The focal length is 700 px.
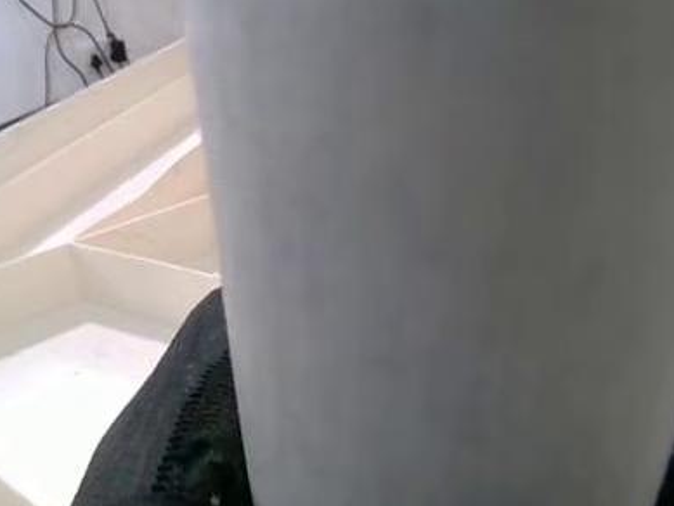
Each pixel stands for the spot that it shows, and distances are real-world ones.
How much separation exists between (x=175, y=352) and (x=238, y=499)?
19mm

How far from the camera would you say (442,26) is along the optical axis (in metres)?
0.041

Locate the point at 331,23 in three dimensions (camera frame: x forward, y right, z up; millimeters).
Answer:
(42, 0, 14)

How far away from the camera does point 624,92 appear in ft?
0.139

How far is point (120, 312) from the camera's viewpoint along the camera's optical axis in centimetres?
26.1

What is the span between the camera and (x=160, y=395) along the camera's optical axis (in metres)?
0.067

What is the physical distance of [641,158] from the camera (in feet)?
0.148

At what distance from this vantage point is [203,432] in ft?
0.207

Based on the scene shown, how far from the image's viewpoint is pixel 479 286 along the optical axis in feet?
0.164

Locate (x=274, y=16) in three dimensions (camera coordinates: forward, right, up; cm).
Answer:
(4.4, -0.4, 1.5)

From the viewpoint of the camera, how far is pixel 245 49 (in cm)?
4.7

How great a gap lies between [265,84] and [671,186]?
0.094 ft

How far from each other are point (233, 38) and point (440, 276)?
0.073 feet

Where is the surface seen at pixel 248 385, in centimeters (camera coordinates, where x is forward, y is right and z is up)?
(5.7, -0.7, -1.1)

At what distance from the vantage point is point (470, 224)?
0.047 meters

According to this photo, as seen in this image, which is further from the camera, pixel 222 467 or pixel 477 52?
pixel 222 467
